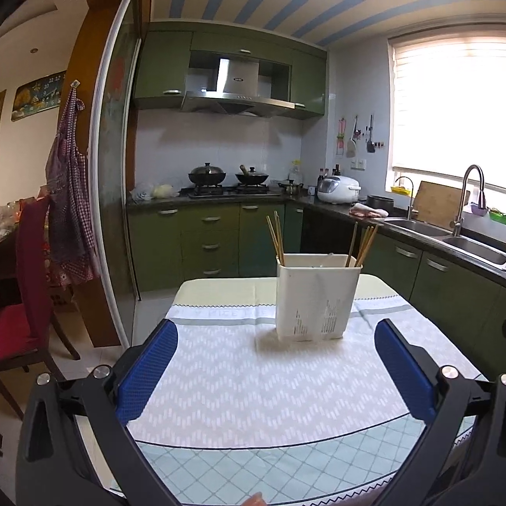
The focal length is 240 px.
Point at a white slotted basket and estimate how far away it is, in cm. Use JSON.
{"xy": [315, 294], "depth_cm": 39.9}
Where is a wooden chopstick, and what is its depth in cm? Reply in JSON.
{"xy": [278, 259], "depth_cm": 41.3}
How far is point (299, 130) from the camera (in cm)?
242.4
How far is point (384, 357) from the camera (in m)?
0.097
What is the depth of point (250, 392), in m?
0.321
